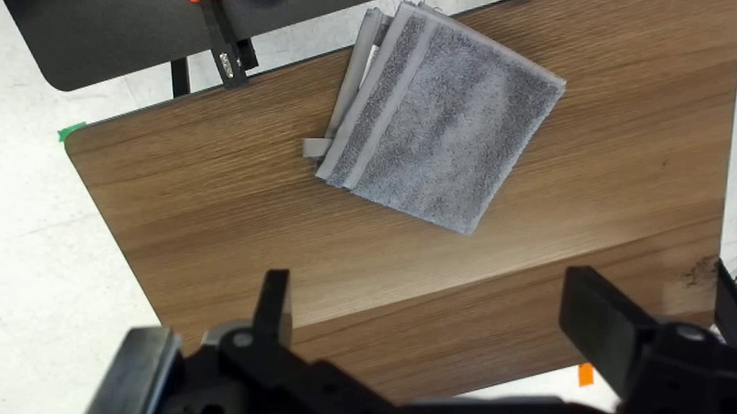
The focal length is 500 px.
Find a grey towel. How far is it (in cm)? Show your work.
Location: (455, 99)
Endpoints: (400, 210), (487, 37)
Size in the image = sqrt((487 - 400)**2 + (210 - 37)**2) = 194 px
Real size ~ 17.5 cm
Depth = focal length * real size / size in the image = 500 * 17.5 / 194 = 45.1 cm
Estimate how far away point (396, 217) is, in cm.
53.0
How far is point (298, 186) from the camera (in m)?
0.506
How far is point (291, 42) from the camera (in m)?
1.049
